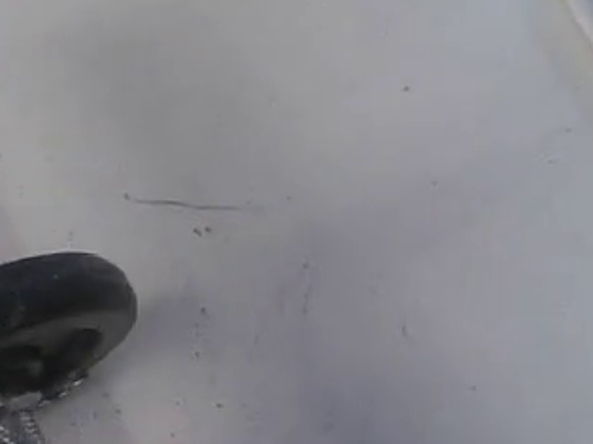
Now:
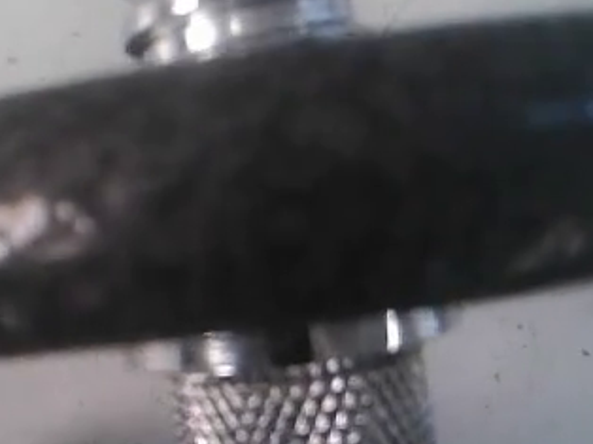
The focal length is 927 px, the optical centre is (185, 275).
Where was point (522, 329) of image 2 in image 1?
[182, 395]
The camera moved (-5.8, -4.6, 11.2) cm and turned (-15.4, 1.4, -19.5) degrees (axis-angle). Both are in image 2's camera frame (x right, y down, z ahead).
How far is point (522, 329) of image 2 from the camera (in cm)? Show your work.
Match in image 1: (182, 395)
Lens distortion: small
Corrected for the turn = (182, 395) rotated by (15.4, -1.4, 19.5) degrees = (162, 137)
Parallax in x = 162 − 522 = -360 px
Pixels from centre = 162 − 185 = -23 px
Depth = (focal length × move right − pixels from centre × move ahead) ÷ parallax = (927 × (-5.8) − (-23) × 11.2) ÷ (-360) = (-5376.6 − (-257.6)) ÷ (-360) = -5119 ÷ (-360) = 14.2 cm
